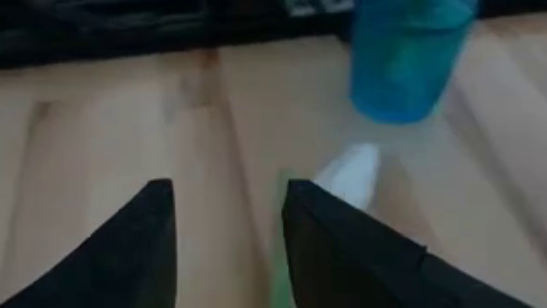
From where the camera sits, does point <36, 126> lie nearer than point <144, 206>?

No.

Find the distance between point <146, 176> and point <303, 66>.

14.9 cm.

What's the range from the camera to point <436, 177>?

35.3 cm.

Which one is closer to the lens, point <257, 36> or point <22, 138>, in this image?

Point <22, 138>.

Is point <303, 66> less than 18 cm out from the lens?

No.

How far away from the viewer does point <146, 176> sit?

34.4 cm.

